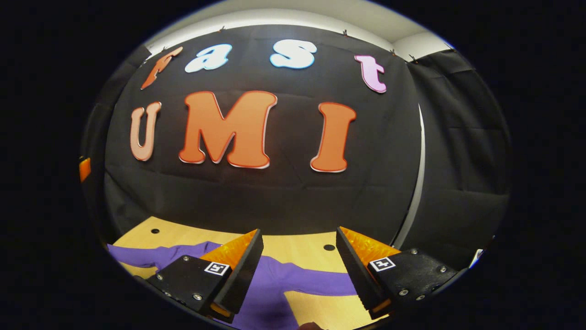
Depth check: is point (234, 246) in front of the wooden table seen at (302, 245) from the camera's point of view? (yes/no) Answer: Yes
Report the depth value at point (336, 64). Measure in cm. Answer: Maybe 43.7 cm.
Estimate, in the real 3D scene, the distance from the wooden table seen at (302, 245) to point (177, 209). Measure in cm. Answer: roughly 61.1 cm
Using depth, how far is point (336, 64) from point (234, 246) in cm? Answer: The distance is about 69.1 cm.
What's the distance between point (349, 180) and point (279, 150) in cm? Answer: ~32.7 cm
